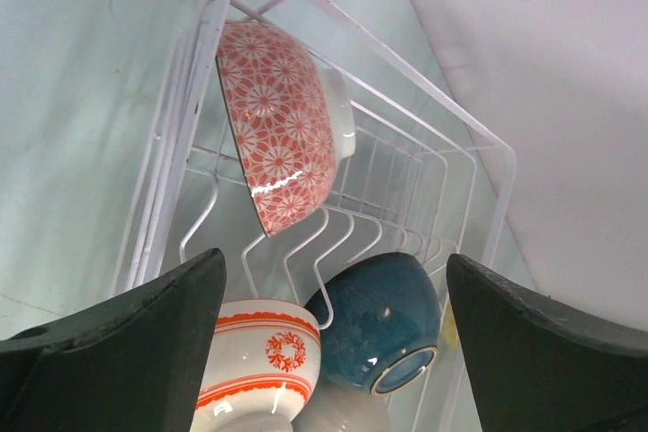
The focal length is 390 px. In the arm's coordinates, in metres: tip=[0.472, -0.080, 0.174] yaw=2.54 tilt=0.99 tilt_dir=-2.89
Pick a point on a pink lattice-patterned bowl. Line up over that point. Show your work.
Pink lattice-patterned bowl: at (286, 98)
Going straight down, the gripper lands at: (169, 211)
Gap right in the picture ≈ 0.005 m
Gap up in the picture ≈ 0.064 m
Picture right, in the arm's axes = (cos(yaw), sin(yaw)) = (cos(2.54), sin(2.54)) = (-0.824, 0.566)
Picture up, in the arm's axes = (-sin(yaw), cos(yaw)) = (-0.566, -0.824)
Move = gap right × picture right + gap up × picture up = 0.005 × (-0.824, 0.566) + 0.064 × (-0.566, -0.824) = (-0.040, -0.050) m
Target = tip + move = (0.472, -0.080) + (-0.040, -0.050) = (0.432, -0.130) m
Distance to move = √((-0.040)² + (-0.050)²) = 0.064 m
Lined up to begin with (within 0.02 m)? 0.064 ≥ 0.02, so no
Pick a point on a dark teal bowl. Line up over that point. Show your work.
Dark teal bowl: at (382, 333)
Going straight down, the gripper lands at: (169, 211)
Gap right in the picture ≈ 0.095 m
Gap up in the picture ≈ -0.086 m
Picture right, in the arm's axes = (cos(yaw), sin(yaw)) = (cos(2.54), sin(2.54)) = (-0.824, 0.566)
Picture up, in the arm's axes = (-sin(yaw), cos(yaw)) = (-0.566, -0.824)
Move = gap right × picture right + gap up × picture up = 0.095 × (-0.824, 0.566) + (-0.086) × (-0.566, -0.824) = (-0.030, 0.125) m
Target = tip + move = (0.472, -0.080) + (-0.030, 0.125) = (0.442, 0.045) m
Distance to move = √((-0.030)² + 0.125²) = 0.129 m
Lined up to begin with (within 0.02 m)? 0.129 ≥ 0.02, so no
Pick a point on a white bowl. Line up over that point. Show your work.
White bowl: at (263, 364)
Going straight down, the gripper lands at: (169, 211)
Gap right in the picture ≈ 0.000 m
Gap up in the picture ≈ -0.067 m
Picture right, in the arm's axes = (cos(yaw), sin(yaw)) = (cos(2.54), sin(2.54)) = (-0.824, 0.566)
Picture up, in the arm's axes = (-sin(yaw), cos(yaw)) = (-0.566, -0.824)
Move = gap right × picture right + gap up × picture up = 0.000 × (-0.824, 0.566) + (-0.067) × (-0.566, -0.824) = (0.038, 0.055) m
Target = tip + move = (0.472, -0.080) + (0.038, 0.055) = (0.510, -0.025) m
Distance to move = √(0.038² + 0.055²) = 0.067 m
Lined up to begin with (within 0.02 m)? 0.067 ≥ 0.02, so no
